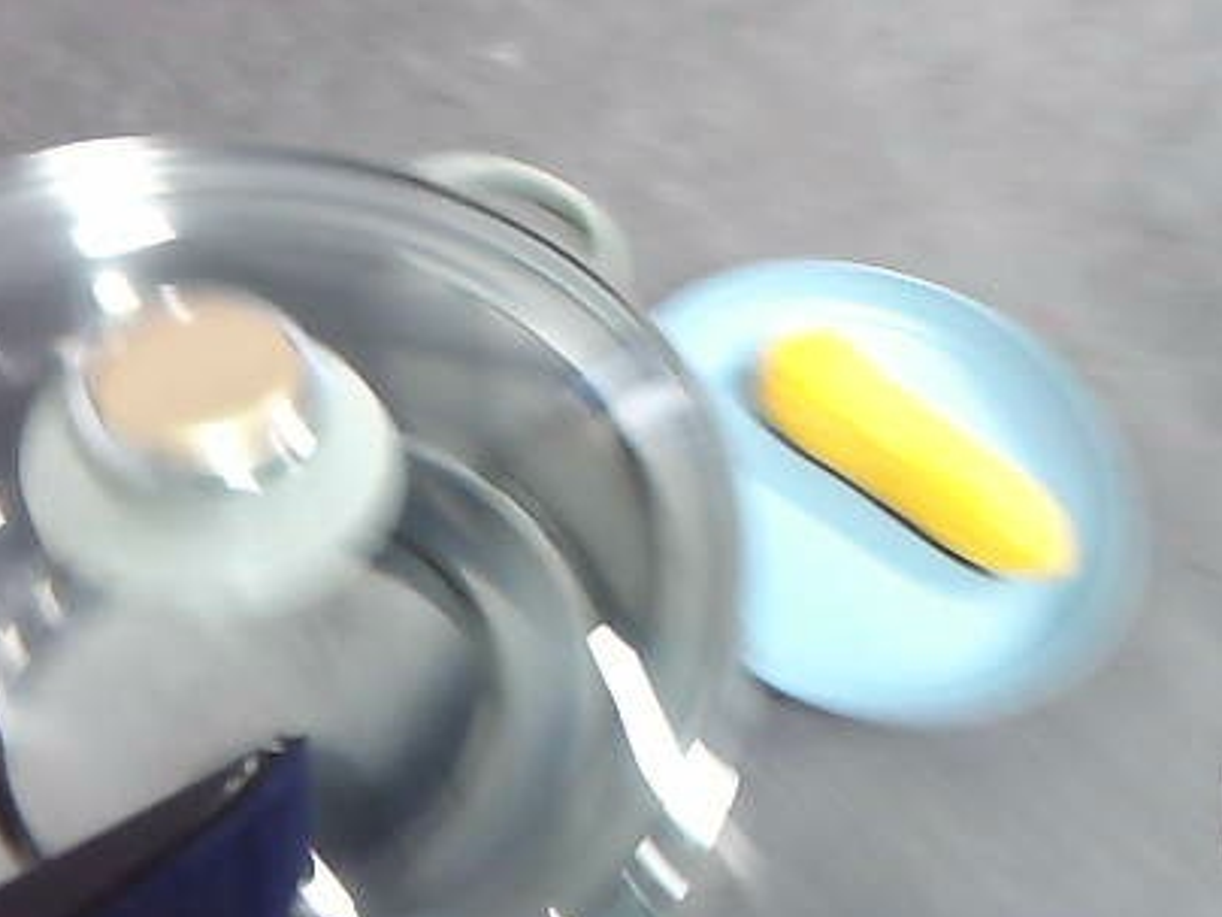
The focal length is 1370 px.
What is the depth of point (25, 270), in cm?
34.3
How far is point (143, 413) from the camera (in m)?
0.261
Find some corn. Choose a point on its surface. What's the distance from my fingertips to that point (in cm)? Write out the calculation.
Where the fingertips would meet: at (777, 775), depth ~ 13.3 cm
Corn: at (827, 397), depth ~ 50.1 cm
Forward = object depth - fingertip depth = 50.1 - 13.3 = 36.8 cm
Right of the fingertips ~ 1.8 cm
Down from the fingertips ~ -6.3 cm
Straight-line distance = sqrt(forward**2 + right**2 + down**2) = sqrt(36.8**2 + 1.8**2 + (-6.3)**2) = 37.4 cm
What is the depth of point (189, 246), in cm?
36.0
